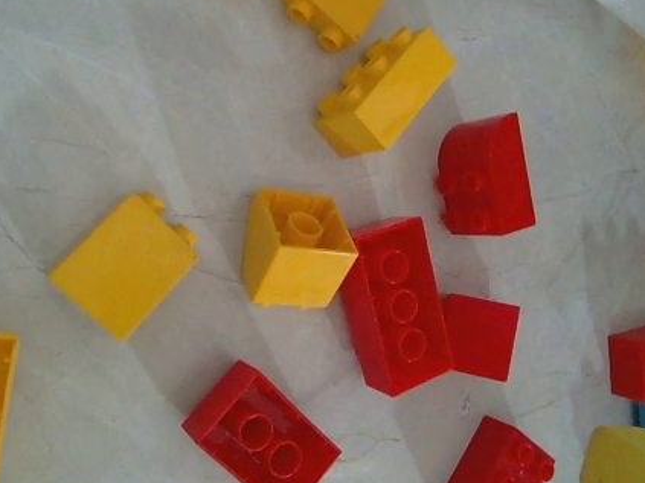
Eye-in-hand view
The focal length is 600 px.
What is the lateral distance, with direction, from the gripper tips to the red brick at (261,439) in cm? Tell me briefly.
Best guess: 0.6 cm to the left.

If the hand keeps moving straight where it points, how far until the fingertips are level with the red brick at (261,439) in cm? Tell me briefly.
8.7 cm in the pointing direction.

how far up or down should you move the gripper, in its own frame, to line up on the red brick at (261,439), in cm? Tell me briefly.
You'd move 8.3 cm down.

